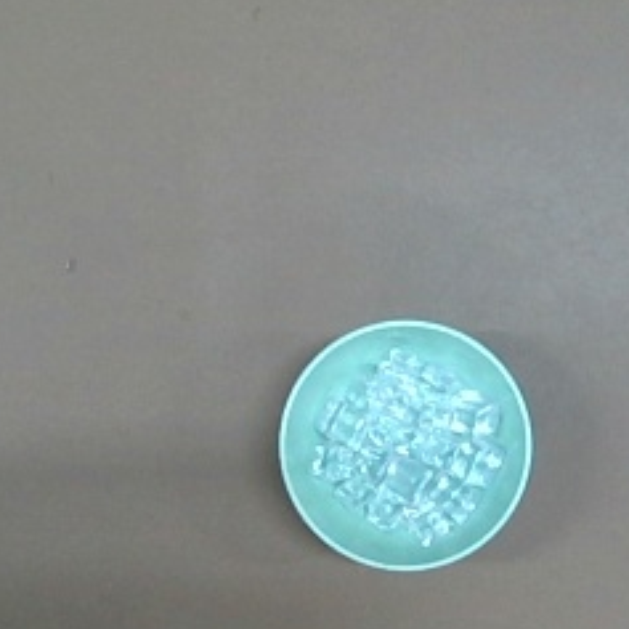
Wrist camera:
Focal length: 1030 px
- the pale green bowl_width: 13.8 cm.
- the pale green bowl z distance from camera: 56.8 cm.
